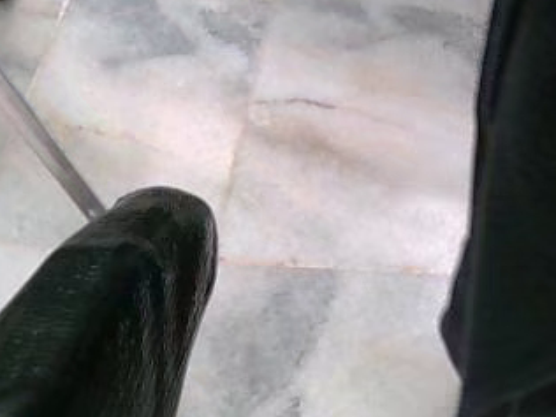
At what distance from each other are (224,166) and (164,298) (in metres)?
0.759

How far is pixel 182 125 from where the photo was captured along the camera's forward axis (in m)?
0.866

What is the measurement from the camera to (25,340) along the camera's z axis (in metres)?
0.066

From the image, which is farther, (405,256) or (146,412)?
(405,256)

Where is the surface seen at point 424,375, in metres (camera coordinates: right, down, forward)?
(0.149, 0.169, 0.709)

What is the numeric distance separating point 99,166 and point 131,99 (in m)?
0.093

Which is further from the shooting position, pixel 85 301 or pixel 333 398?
pixel 333 398

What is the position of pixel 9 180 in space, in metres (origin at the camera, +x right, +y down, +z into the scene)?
(-0.303, -0.034, 0.874)

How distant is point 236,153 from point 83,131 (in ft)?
0.620

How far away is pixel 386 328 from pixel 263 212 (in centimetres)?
18.9

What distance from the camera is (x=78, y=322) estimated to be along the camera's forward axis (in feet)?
0.220

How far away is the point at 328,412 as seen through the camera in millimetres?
715

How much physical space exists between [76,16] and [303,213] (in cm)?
41.4

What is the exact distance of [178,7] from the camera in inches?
36.92

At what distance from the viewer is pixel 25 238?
0.840m

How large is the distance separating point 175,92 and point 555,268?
828 mm

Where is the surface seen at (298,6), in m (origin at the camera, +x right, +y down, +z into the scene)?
(0.027, -0.260, 0.910)

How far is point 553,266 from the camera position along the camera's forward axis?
0.289ft

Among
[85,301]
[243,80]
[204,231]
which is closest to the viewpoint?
[85,301]

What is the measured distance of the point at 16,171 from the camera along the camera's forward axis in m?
0.878

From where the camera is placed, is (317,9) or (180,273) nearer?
(180,273)

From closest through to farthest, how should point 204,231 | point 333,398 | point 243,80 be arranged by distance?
point 204,231, point 333,398, point 243,80

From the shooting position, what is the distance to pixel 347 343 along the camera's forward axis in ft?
2.418
